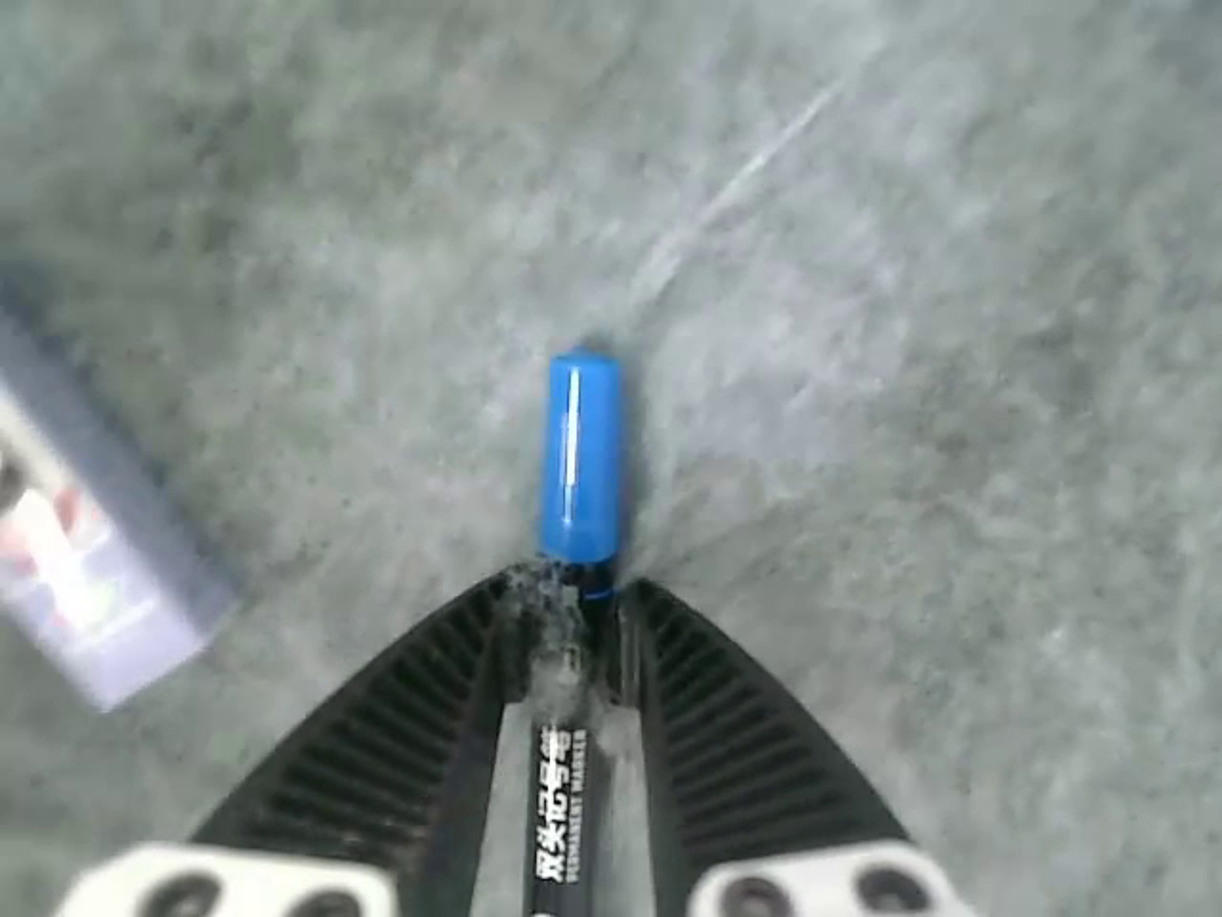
Operator: Does a 2.8 cm opening suffice to grasp the blue-capped marker at (583,461) across its width?
Robot: yes
Operator: Guess the length of the blue-capped marker at (583,461). [centimetres]
Robot: Measured along its longest side, the blue-capped marker at (583,461) is about 3.2 cm.
Operator: What's the depth to the grey tabletop at (917,287) (centimetres)?
Robot: The range from the camera to the grey tabletop at (917,287) is 13.2 cm.
Operator: What is the depth value of the lilac block at (86,545) (centimetres)?
Robot: The picture puts the lilac block at (86,545) at a depth of 11.7 cm.
